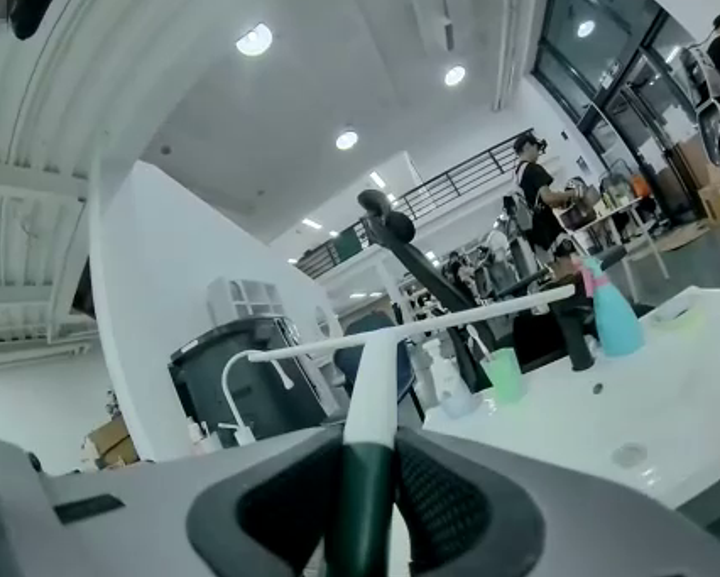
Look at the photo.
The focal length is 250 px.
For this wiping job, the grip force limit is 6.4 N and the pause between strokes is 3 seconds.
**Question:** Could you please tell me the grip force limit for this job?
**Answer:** 6.4 N

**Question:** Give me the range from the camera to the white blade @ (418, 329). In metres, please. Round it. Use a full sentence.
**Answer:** From where the picture was taken, the white blade @ (418, 329) is about 0.2 m away.

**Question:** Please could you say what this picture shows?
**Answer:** A gripper holds a white and green T-shaped tool beside a white sink in a large, bright room where a person stands in the background.

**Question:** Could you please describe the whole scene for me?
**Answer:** The view is tilted and shows a bright indoor space with white walls, round ceiling lights and a railed upper level. A white sink with a blue spray bottle, a green cup and other bottles on it is on the right, and a large dark bin stands on the left. In the background, a person in dark clothes and a cap stands near a table, with large windows beyond.

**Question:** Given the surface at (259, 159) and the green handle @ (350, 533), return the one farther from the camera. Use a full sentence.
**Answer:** Between the surface at (259, 159) and the green handle @ (350, 533), the greater distance from the camera belongs to the surface at (259, 159).

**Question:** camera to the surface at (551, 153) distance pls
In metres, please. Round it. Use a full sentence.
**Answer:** The surface at (551, 153) appears at a camera distance of 4.5 m.

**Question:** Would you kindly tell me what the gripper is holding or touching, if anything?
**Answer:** The gripper is holding a T-shaped tool with a dark green handle and a white head, which looks like a squeegee.

